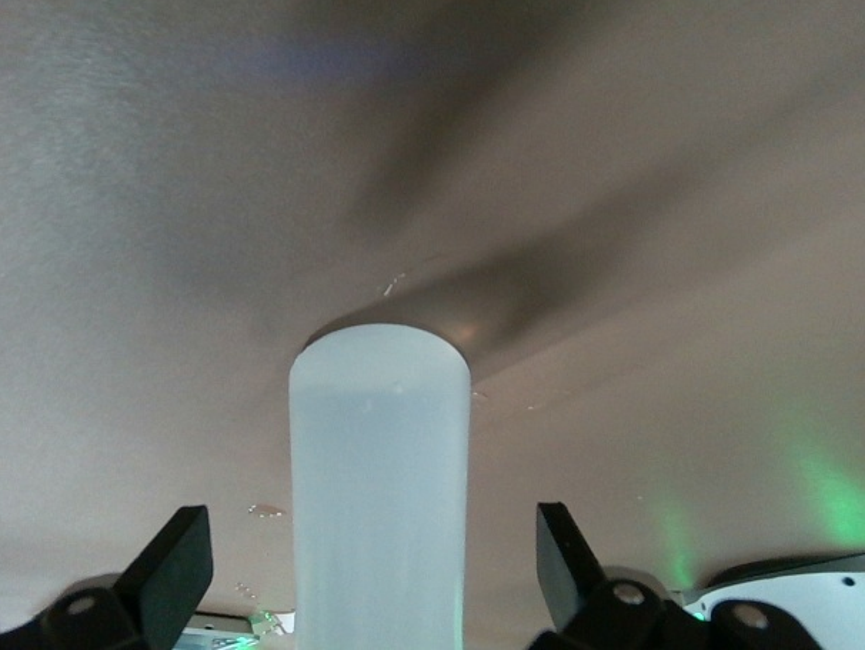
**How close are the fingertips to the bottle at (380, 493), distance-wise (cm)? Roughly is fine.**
1

